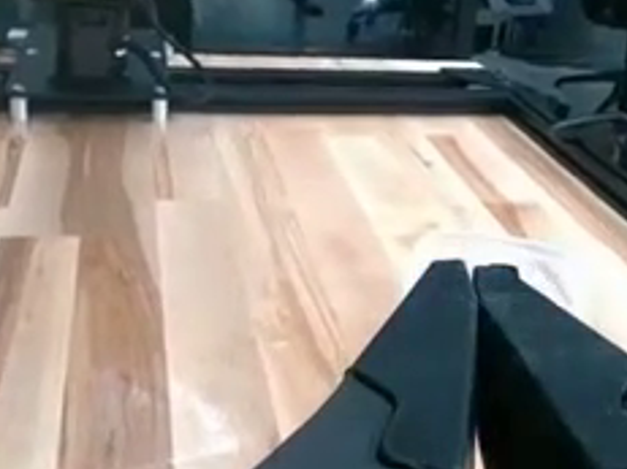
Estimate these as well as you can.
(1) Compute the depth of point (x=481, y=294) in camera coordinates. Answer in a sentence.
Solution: The camera depth at point (x=481, y=294) is 95 mm.
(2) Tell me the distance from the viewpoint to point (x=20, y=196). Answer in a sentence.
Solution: Relative to the camera, point (x=20, y=196) sits at a depth of 577 mm.
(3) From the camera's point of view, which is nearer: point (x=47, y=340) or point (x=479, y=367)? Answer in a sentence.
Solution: Checking point (x=47, y=340) against point (x=479, y=367), the one with less depth is point (x=479, y=367).
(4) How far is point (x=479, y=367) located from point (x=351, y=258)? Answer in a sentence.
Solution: Measured point to point, point (x=479, y=367) and point (x=351, y=258) are 451 mm apart.
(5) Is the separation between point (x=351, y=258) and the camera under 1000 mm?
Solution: yep
